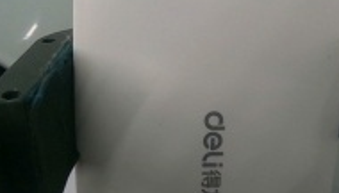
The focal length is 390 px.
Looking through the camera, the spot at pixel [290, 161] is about 0.088 metres away.
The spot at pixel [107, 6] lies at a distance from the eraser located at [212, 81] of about 0.028 metres.
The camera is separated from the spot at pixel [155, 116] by 0.085 metres.
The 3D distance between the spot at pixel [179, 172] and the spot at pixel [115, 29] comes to 0.034 metres.
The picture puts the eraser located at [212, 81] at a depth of 0.084 metres.
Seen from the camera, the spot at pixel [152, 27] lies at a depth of 0.082 metres.
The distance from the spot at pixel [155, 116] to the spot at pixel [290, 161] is 0.032 metres.
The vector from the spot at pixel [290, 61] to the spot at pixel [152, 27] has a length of 0.031 metres.
